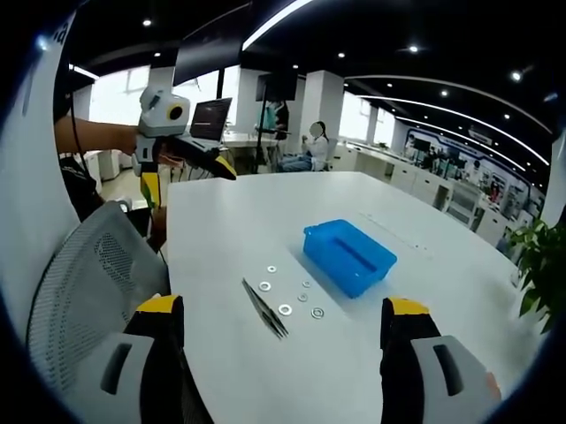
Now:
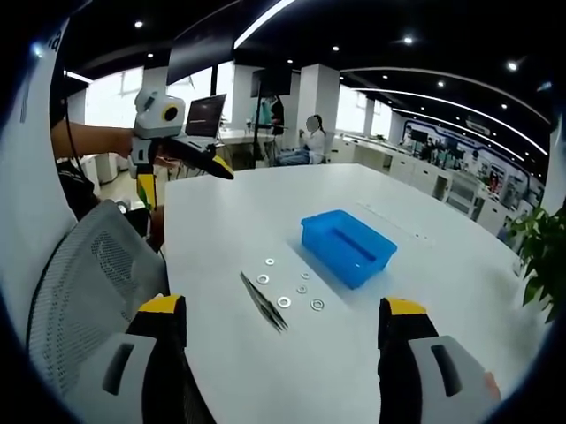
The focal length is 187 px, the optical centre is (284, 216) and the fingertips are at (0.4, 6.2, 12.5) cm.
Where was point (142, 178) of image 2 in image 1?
[146, 177]
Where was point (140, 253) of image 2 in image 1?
[140, 254]
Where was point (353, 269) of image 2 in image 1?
[353, 279]
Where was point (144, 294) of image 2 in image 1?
[143, 295]
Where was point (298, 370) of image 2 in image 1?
[297, 376]
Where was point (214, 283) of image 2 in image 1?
[215, 288]
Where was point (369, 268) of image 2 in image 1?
[368, 278]
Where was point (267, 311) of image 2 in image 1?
[268, 318]
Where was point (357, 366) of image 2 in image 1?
[357, 372]
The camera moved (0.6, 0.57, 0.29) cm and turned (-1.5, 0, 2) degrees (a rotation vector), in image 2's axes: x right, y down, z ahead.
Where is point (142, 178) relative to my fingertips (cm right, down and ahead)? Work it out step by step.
Match in image 1: (146, 177)
Lens distortion: too large to triangulate
Depth: about 17.9 cm
Right of the camera: about -17.5 cm
Down from the camera: about -4.6 cm
From the fingertips = (right, down, depth) - fingertips = (-17.5, -4.6, 17.9) - (0.4, 6.2, 12.5) = (-17.9, -10.8, 5.4) cm
If I closed now, would that point be between the fingertips? no
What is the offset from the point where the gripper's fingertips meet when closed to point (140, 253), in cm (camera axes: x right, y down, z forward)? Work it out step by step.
Match in image 1: (140, 254)
Lens distortion: too large to triangulate
Depth: about 23.7 cm
Right of the camera: about -23.9 cm
Down from the camera: about 6.3 cm
From the fingertips = (right, down, depth) - fingertips = (-23.9, 6.3, 23.7) - (0.4, 6.2, 12.5) = (-24.3, 0.1, 11.2) cm
If I closed now, would that point be between the fingertips? no
